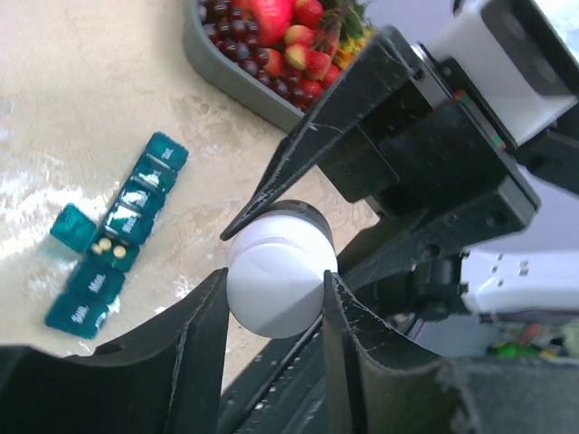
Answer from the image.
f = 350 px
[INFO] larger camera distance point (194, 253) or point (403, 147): point (194, 253)
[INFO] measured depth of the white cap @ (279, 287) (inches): 5
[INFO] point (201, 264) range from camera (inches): 15
